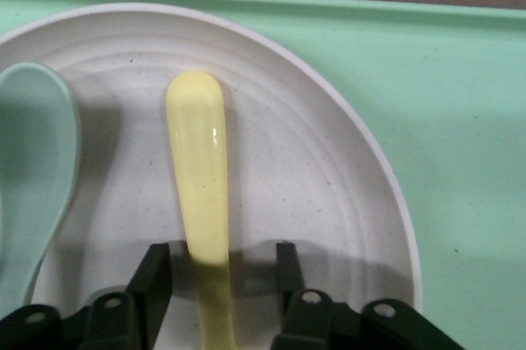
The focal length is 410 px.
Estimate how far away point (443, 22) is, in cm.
15.8
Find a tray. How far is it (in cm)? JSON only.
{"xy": [469, 96], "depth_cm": 15.9}
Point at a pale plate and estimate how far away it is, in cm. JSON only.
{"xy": [314, 183], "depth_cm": 16.0}
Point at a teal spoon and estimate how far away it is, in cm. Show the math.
Position in the image: (32, 122)
Edges: (31, 62), (36, 277)
Size in pixels = √((36 - 31)² + (277 - 62)²) = 215 px
True size ≈ 7.8 cm
Distance = focal length · true size / size in pixels = 410 · 7.8 / 215 = 14.9 cm
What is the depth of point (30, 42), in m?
0.145
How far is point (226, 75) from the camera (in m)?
0.157
